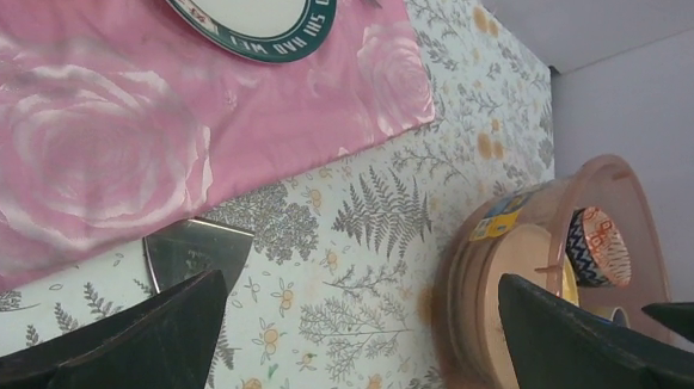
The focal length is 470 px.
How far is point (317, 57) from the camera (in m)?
0.44
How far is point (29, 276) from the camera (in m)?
0.26
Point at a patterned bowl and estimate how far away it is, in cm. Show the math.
Position in the image: (595, 246)
Endpoints: (582, 209), (609, 286)
Span in the image = sqrt((609 - 582)**2 + (286 - 209)**2) = 82 px
Actual span ~ 10.7 cm
Distance from the camera = focal length * actual span / span in the image = 470 * 10.7 / 82 = 61.3 cm
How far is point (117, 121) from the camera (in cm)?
29.8
